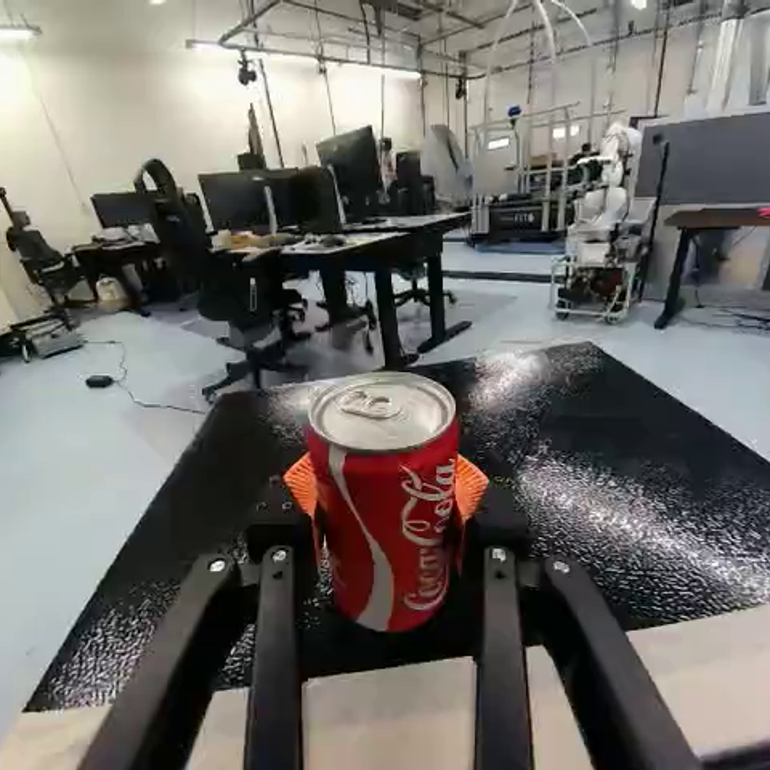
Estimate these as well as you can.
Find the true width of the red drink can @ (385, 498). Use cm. 5.3 cm
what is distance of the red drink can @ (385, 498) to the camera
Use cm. 13.6 cm
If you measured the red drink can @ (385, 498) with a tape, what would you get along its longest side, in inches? 4.5 in
